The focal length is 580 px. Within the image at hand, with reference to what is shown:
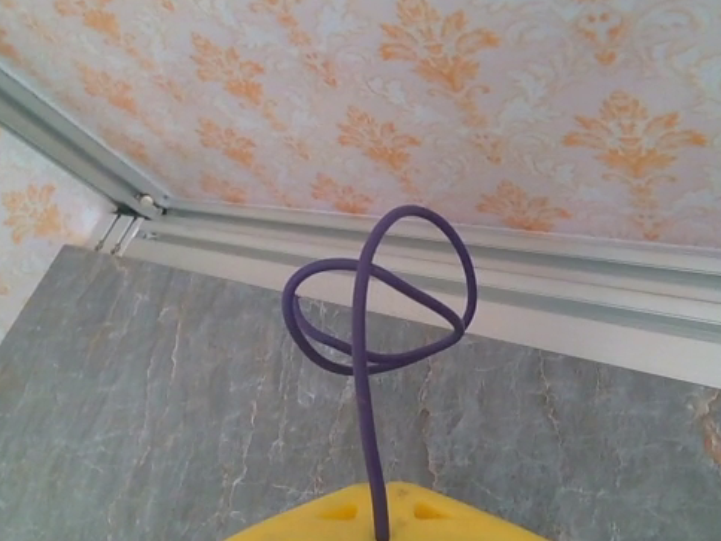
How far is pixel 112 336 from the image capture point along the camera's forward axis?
0.443 m

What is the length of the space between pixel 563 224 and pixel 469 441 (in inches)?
5.63

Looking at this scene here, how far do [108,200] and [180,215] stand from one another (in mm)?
98

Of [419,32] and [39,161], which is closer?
[419,32]

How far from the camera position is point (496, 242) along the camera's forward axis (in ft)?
1.133

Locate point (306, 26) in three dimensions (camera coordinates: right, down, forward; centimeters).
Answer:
(-2.5, -11.3, 27.5)

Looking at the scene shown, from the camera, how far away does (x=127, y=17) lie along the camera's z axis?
1.099 feet

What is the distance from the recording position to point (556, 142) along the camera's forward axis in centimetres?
27.0

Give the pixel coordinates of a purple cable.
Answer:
(365, 401)

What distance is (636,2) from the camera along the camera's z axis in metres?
0.190

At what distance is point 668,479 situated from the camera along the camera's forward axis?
207 mm

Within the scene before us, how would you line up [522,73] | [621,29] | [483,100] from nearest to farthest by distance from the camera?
[621,29] → [522,73] → [483,100]

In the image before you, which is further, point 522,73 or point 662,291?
point 662,291

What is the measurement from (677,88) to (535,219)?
131 mm

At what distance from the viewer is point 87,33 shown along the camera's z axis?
373 millimetres

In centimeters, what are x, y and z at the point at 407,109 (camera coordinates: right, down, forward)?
(2.4, -8.2, 29.9)

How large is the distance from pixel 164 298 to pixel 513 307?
0.261 m

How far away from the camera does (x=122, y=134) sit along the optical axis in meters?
0.503
